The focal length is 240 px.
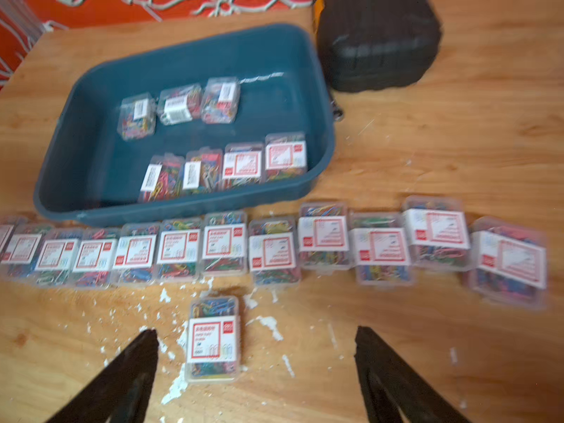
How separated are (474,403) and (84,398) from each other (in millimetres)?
285

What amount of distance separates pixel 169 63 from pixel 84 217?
255mm

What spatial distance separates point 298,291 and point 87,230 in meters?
0.280

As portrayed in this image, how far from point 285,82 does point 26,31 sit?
704 mm

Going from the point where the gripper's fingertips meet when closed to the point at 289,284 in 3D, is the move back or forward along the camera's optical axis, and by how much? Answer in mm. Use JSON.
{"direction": "forward", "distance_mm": 150}

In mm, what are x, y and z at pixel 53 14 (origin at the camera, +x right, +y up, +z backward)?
(-565, 455, -518)

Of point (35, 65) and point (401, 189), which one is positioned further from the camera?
point (35, 65)

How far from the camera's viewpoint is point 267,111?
14.44 inches

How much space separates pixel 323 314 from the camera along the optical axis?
0.251 m

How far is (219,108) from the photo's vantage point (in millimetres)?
348

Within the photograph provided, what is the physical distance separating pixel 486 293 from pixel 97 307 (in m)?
0.412

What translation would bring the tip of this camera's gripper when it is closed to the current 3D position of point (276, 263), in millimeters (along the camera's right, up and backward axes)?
(3, -1, -152)

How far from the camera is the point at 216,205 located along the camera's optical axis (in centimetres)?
26.4

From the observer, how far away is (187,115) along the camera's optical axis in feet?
1.182

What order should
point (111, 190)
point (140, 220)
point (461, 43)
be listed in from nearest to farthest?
point (140, 220)
point (111, 190)
point (461, 43)

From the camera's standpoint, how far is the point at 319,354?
23.7cm

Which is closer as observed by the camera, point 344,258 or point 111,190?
point 344,258

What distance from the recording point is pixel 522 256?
23.7 centimetres

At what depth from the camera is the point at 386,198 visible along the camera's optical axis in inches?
11.74

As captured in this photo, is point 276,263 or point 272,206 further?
point 272,206

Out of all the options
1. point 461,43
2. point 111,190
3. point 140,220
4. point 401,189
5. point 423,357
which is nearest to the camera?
point 423,357

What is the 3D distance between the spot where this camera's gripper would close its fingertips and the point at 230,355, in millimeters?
148

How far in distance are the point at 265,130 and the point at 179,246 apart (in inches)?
7.83

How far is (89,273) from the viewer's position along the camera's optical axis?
0.859 feet

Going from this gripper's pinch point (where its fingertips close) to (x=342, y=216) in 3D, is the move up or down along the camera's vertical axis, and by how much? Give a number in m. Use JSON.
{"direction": "up", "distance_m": 0.044}

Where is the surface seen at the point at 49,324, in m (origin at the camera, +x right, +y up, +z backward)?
(-0.285, -0.129, -0.264)

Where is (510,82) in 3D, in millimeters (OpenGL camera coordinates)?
(305, 162, -350)
